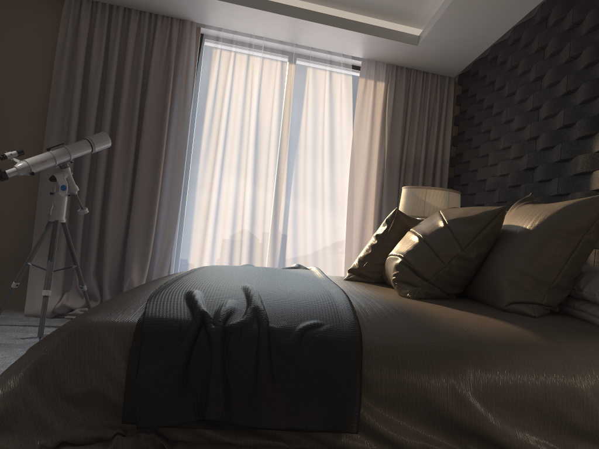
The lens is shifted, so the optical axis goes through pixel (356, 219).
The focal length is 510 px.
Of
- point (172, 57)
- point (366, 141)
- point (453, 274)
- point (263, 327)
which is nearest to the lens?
point (263, 327)

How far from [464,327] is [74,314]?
3.44 m

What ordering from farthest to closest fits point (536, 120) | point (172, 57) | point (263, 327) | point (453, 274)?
1. point (172, 57)
2. point (536, 120)
3. point (453, 274)
4. point (263, 327)

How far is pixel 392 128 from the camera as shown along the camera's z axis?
16.1 ft

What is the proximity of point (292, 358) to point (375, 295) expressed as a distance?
721 millimetres

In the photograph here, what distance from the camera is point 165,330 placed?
4.16ft

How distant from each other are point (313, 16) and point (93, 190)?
2224 millimetres

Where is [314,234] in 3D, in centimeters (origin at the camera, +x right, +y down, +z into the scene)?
(-38, 13, 468)

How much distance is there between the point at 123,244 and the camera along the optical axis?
4077 mm

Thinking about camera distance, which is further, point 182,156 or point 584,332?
point 182,156

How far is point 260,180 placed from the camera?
4484 millimetres

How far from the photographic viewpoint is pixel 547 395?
1.39 metres

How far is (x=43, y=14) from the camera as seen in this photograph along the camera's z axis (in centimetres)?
408

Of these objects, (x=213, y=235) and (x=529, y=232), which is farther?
(x=213, y=235)

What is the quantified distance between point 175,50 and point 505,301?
3.59 m

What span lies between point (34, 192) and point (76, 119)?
66 cm

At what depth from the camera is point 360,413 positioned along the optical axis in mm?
1263

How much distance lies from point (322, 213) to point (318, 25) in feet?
5.27

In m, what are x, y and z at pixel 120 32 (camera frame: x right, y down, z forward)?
(-1.89, -1.50, 4.13)

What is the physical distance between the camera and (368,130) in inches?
190

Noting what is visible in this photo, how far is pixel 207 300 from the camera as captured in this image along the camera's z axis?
148 cm

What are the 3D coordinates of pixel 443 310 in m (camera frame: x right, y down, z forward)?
(0.29, 0.30, 1.72)

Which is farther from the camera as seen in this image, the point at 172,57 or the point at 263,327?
the point at 172,57
